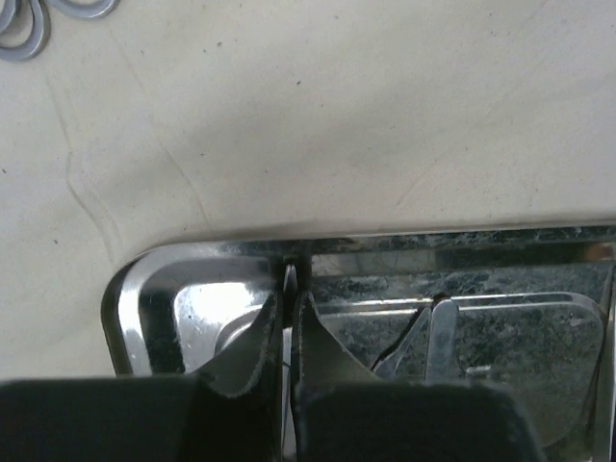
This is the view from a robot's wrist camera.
For pixel (346,72) versus pixel (400,410), the deeper object is pixel (346,72).
Measured in 3D, the distance from pixel (475,154) to pixel (412,25) is 47 mm.
Of pixel (55,339) and pixel (412,25), the more distant from the viewpoint is pixel (55,339).
Pixel (475,154) lies at roughly 129 mm from the camera.
Along the camera's viewing axis, pixel (445,118) is 124 mm out.
The direct distance between pixel (445,118) and pixel (55,339) works out to 174 mm.
The estimated depth of pixel (478,295) from the camera is 151 mm.
The distance from pixel (346,72) to pixel (400,410) is 108 mm.
